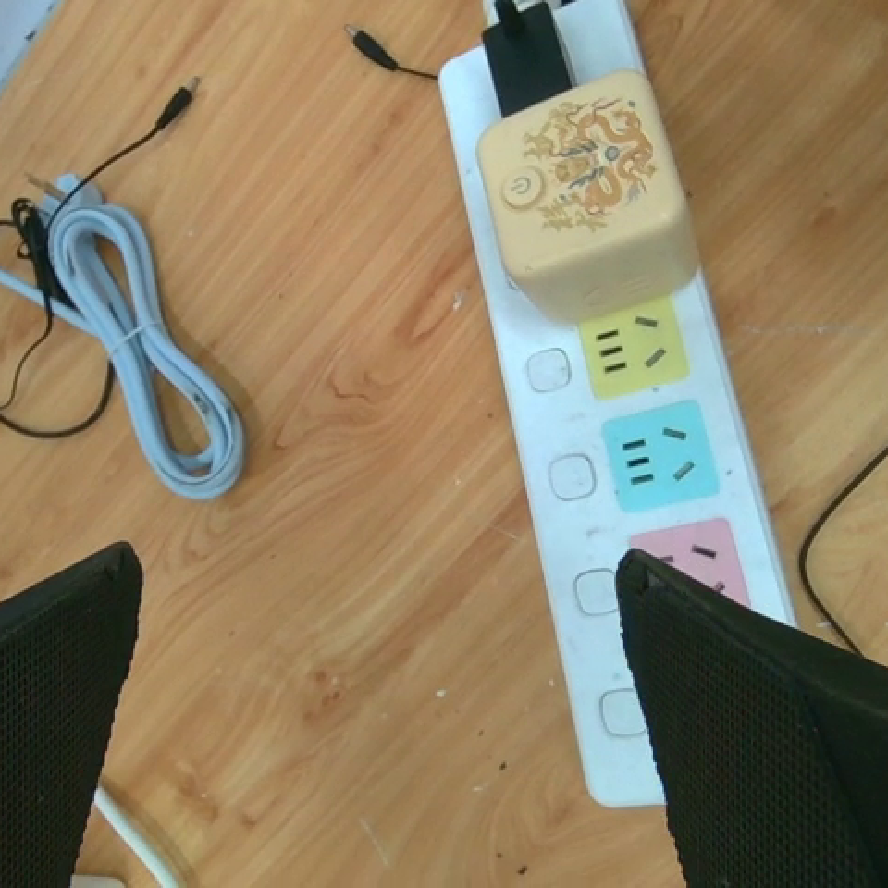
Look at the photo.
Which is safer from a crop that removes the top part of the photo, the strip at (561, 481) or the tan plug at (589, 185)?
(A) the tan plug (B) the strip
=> B
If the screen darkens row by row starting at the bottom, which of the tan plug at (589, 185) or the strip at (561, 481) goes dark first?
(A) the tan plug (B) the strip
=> B
